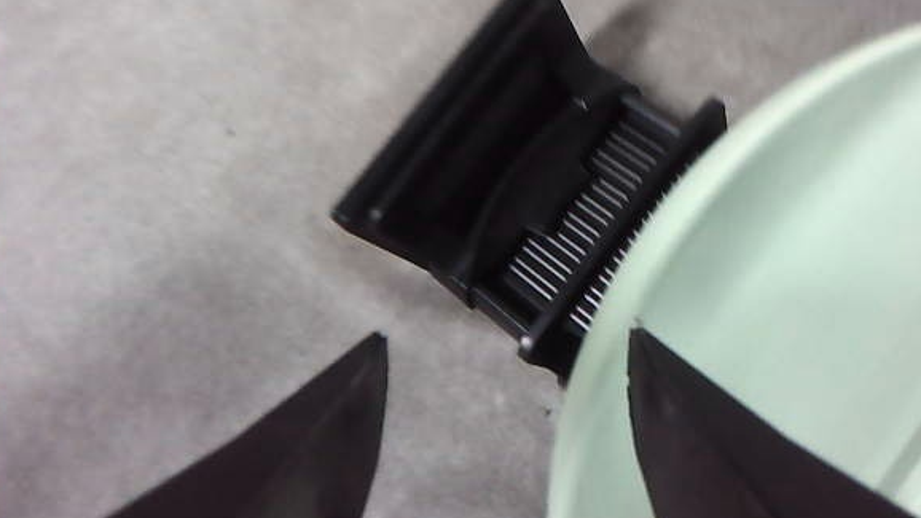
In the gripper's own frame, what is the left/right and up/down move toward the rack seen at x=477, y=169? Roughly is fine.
Left by 1 centimetre, then down by 2 centimetres

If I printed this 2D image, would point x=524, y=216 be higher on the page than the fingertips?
Yes

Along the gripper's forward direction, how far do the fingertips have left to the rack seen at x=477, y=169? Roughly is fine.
15 centimetres

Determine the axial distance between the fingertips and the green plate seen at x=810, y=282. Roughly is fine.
4 centimetres

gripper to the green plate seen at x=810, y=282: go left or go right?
Right

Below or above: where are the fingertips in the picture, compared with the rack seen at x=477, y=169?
Below

